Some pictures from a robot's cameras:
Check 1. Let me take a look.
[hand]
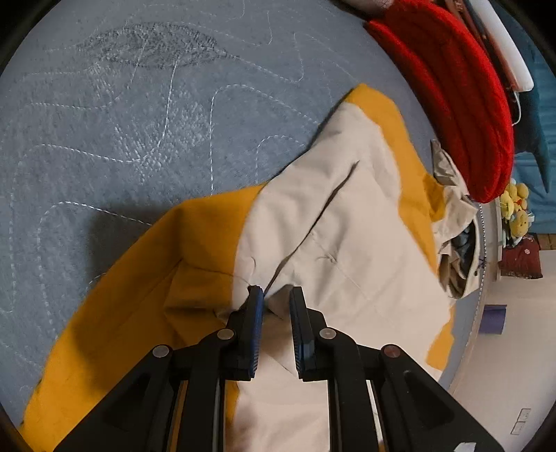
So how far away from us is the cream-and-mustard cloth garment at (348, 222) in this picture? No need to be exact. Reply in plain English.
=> It's roughly 13 centimeters from the lens.
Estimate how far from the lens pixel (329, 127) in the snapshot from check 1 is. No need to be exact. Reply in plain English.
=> It's roughly 15 centimeters from the lens.
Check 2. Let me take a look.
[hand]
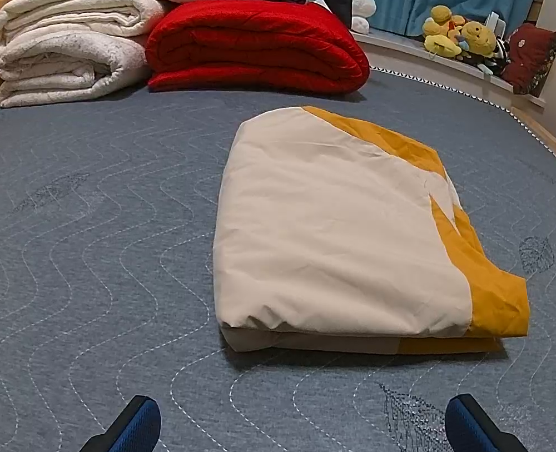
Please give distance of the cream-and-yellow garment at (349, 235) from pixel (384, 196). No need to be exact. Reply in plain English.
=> Just about 10 centimeters.
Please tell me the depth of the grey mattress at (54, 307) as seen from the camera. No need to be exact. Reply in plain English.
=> 30 centimeters from the camera.
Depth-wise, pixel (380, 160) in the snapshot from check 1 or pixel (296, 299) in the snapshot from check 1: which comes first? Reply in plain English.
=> Should be pixel (296, 299) in the snapshot from check 1.
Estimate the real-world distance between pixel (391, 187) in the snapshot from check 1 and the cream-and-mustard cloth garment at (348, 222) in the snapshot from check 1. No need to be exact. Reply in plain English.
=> About 7 centimeters.
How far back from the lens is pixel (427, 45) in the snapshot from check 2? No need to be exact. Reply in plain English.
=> Close to 117 centimeters.
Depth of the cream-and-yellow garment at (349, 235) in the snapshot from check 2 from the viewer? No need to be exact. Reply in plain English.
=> About 32 centimeters.
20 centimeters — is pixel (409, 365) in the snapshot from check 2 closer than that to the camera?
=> Nope.
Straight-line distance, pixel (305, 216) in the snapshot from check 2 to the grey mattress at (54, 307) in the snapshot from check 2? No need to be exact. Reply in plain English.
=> Estimated: 28 centimeters.
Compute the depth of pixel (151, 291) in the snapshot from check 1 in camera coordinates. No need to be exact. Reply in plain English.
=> Maybe 10 centimeters.
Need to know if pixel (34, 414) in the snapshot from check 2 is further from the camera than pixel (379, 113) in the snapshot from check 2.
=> Nope.
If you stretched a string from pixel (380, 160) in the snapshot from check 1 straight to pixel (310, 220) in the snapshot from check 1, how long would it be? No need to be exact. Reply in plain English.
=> About 9 centimeters.
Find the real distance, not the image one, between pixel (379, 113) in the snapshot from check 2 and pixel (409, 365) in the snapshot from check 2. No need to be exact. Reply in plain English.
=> Somewhere around 68 centimeters.
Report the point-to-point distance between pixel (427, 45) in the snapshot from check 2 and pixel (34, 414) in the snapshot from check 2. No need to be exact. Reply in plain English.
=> That's roughly 156 centimeters.
